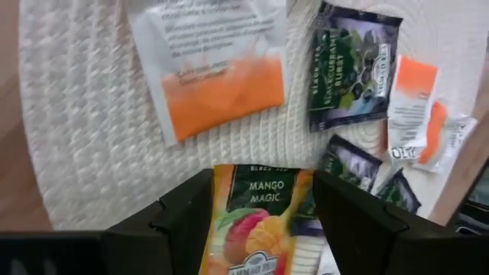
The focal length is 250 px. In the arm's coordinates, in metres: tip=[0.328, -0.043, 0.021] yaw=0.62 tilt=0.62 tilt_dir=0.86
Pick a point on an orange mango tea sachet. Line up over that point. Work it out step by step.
Orange mango tea sachet: at (256, 222)
Going straight down, the gripper lands at: (254, 175)
Offset right in the image ≈ 0.002 m
Offset up in the image ≈ -0.026 m
Image right, in the arm's axes = (cos(yaw), sin(yaw)) = (cos(0.62), sin(0.62)) = (0.814, 0.581)
Image up, in the arm's axes = (-sin(yaw), cos(yaw)) = (-0.581, 0.814)
Move = offset right × image right + offset up × image up = 0.002 × (0.814, 0.581) + (-0.026) × (-0.581, 0.814) = (0.017, -0.020) m
Goal = tip + move = (0.328, -0.043) + (0.017, -0.020) = (0.345, -0.063) m
Distance to move = √(0.017² + (-0.020)²) = 0.026 m
Lined up before the move (within 0.02 m)? 0.026 ≥ 0.02, so no
